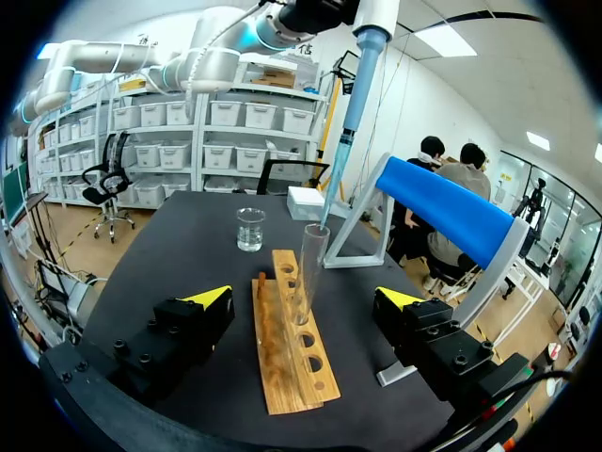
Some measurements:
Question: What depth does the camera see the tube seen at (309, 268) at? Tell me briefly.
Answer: 0.17 m or so.

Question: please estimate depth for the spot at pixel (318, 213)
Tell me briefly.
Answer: Depth: 0.63 m.

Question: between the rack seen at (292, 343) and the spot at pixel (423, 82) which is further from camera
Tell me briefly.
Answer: That's the spot at pixel (423, 82).

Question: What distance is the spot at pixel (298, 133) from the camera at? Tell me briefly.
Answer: Looks like 1.77 m.

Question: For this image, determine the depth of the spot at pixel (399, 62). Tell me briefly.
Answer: Depth: 1.76 m.

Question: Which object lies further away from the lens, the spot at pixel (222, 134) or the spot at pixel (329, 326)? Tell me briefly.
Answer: The spot at pixel (222, 134) is further away.

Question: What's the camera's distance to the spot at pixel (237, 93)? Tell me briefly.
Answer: 1.79 m.

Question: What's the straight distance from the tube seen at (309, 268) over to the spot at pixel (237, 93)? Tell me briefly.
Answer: The distance is about 2.29 m.

